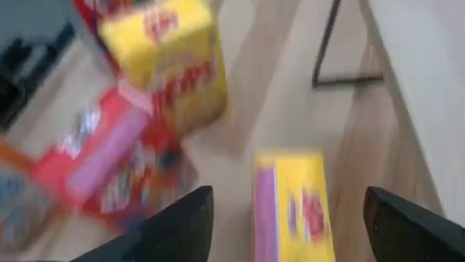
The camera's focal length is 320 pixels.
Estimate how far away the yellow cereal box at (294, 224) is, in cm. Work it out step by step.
Real size: about 4.0 cm
Edges: (254, 225), (330, 224)
Size in the image = sqrt((330 - 254)^2 + (225 - 224)^2) = 76 px
Distance from the camera = focal length * real size / size in the image = 320 * 4.0 / 76 = 16.8 cm
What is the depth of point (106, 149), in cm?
17.2
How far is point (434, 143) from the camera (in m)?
0.150
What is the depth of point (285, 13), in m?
0.372
